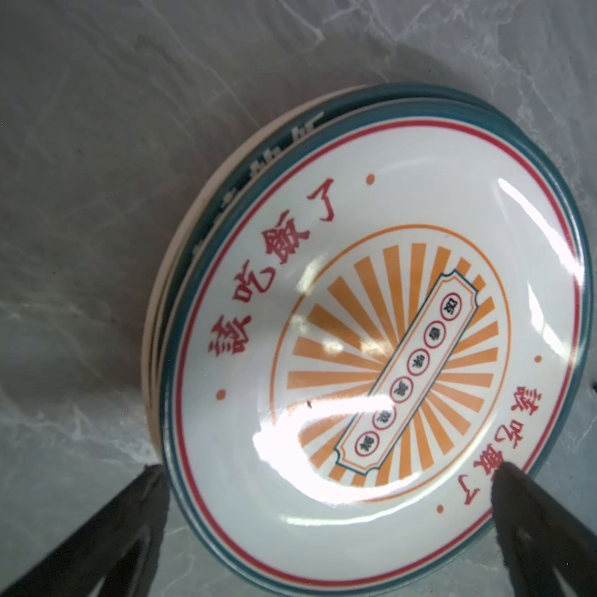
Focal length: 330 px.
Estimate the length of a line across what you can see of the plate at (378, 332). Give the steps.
Physical size ~ 17.2 cm
Opposite edges: (207, 546), (539, 150)
Size in pixels = sqrt((539 - 207)**2 + (546 - 150)**2) = 517 px
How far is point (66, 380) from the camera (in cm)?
11.0
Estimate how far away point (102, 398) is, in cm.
11.5
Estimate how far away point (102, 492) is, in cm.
12.2
